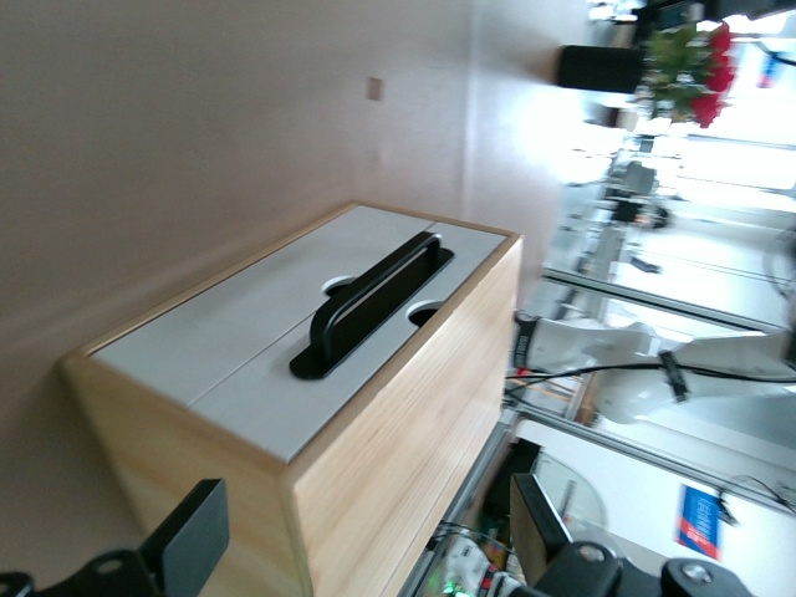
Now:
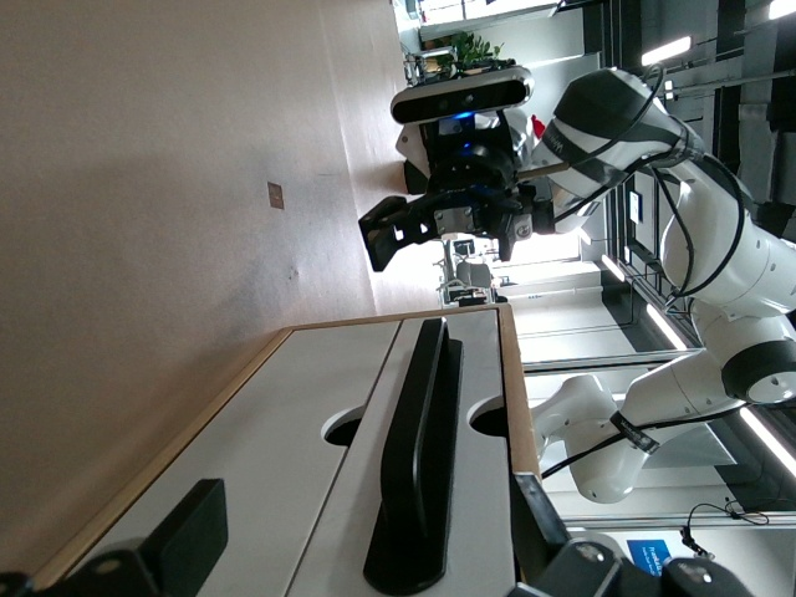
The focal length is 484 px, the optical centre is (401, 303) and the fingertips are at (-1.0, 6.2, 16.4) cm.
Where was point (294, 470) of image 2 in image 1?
[294, 301]
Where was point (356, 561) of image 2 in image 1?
[290, 357]
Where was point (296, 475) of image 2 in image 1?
[293, 305]
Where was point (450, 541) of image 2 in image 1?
[339, 367]
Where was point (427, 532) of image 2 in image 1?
[329, 358]
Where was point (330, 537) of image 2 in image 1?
[288, 342]
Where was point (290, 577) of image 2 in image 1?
[258, 352]
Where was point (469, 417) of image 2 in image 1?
[413, 308]
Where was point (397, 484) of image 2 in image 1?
[318, 328]
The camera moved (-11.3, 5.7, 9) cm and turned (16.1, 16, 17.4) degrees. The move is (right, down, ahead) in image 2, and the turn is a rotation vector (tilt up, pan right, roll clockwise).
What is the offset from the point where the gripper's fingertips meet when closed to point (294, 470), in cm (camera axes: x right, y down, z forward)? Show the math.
In image 1: (294, 301)
Lens distortion: small
Corrected for the turn = (294, 301) rotated by (-16.1, -16, -17.4) degrees = (158, 508)
Shift in x = 158 - 294 = -136 px
Pixels from centre = 158 - 401 = -243 px
Depth = (focal length * move right - pixels from centre * move ahead) / shift = (484 * (-11.3) - (-243) * 9) / (-136) = (-5469.2 - (-2187)) / (-136) = -3282.2 / (-136) = 24.1 cm
Right of the camera = (x - centre x) * depth / focal length = (294 - 401) * 24.1 / 484 = -5.3 cm
Down from the camera = (y - centre y) * depth / focal length = (470 - 303) * 24.1 / 484 = 8.3 cm
Offset = (right, down, depth) - fingertips = (-5.3, 8.3, 24.1) - (-1.0, 6.2, 16.4) = (-4.3, 2.1, 7.7) cm
Between the fingers? no
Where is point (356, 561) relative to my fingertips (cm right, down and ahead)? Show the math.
In image 1: (290, 357)
Lens distortion: small
Corrected for the turn = (290, 357) rotated by (-16.1, -16, -17.4) degrees = (167, 579)
Shift in x = 167 - 356 = -189 px
Pixels from centre = 167 - 401 = -234 px
Depth = (focal length * move right - pixels from centre * move ahead) / shift = (484 * (-11.3) - (-234) * 9) / (-189) = (-5469.2 - (-2106)) / (-189) = -3363.2 / (-189) = 17.8 cm
Right of the camera = (x - centre x) * depth / focal length = (356 - 401) * 17.8 / 484 = -1.7 cm
Down from the camera = (y - centre y) * depth / focal length = (561 - 303) * 17.8 / 484 = 9.5 cm
Offset = (right, down, depth) - fingertips = (-1.7, 9.5, 17.8) - (-1.0, 6.2, 16.4) = (-0.7, 3.3, 1.4) cm
Between the fingers? no
